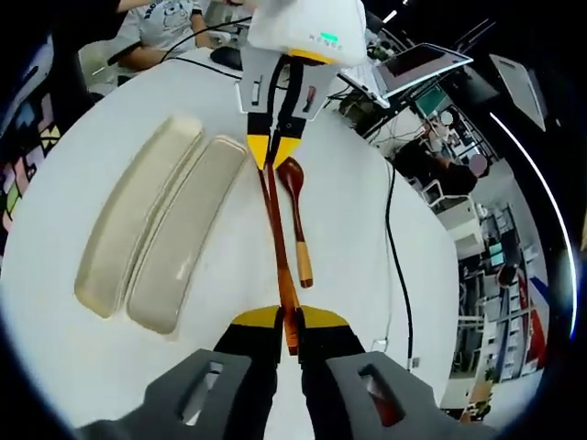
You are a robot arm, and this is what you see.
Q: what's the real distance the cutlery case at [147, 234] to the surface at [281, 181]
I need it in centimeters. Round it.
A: That's roughly 18 centimeters.
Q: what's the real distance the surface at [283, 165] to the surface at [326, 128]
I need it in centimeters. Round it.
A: That's roughly 19 centimeters.
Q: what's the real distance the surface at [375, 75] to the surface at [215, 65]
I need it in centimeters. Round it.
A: That's roughly 43 centimeters.
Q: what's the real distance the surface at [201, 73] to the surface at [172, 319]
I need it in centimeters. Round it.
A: That's roughly 40 centimeters.
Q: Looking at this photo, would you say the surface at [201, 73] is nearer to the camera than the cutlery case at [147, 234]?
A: No.
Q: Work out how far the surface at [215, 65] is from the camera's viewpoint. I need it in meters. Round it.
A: That's 0.29 meters.
